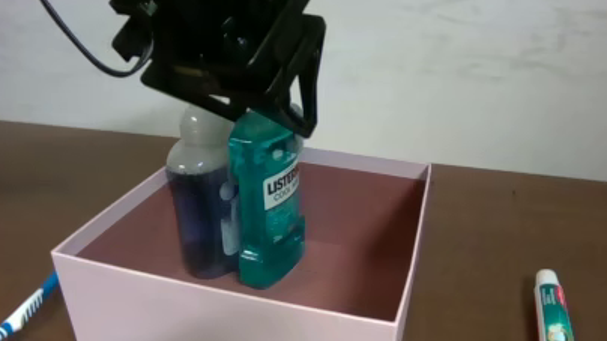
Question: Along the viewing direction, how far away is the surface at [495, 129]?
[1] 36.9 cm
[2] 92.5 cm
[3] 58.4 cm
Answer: [3] 58.4 cm

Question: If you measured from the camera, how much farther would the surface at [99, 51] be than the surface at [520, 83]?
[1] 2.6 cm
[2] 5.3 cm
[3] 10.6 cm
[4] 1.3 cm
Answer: [3] 10.6 cm

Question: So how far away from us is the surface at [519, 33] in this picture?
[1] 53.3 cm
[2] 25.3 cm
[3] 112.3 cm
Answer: [1] 53.3 cm

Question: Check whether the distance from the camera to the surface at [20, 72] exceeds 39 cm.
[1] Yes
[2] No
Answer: [1] Yes

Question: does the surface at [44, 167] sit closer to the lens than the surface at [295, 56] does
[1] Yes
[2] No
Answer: [2] No

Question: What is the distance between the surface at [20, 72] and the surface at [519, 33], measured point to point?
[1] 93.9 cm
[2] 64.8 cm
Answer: [2] 64.8 cm

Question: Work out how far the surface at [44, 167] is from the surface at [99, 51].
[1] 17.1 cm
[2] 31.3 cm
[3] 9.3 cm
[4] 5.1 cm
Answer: [1] 17.1 cm

